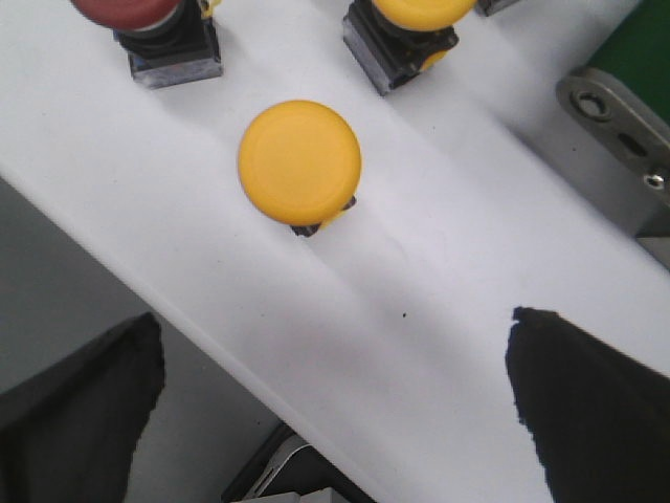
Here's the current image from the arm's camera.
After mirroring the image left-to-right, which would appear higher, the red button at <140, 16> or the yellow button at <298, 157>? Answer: The red button
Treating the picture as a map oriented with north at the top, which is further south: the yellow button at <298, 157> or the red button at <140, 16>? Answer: The yellow button
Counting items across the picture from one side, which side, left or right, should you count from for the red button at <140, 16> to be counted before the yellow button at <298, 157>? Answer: Left
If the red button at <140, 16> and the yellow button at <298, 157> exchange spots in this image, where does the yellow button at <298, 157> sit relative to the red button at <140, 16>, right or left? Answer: Left
